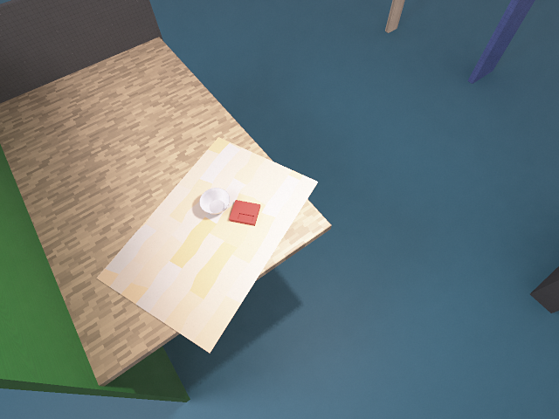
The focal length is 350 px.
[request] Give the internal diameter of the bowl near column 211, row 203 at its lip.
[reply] approx. 86mm
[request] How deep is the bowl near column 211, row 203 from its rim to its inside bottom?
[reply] approx. 35mm
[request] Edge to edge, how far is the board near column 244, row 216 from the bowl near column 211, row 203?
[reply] approx. 17mm
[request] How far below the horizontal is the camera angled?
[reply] approx. 60°
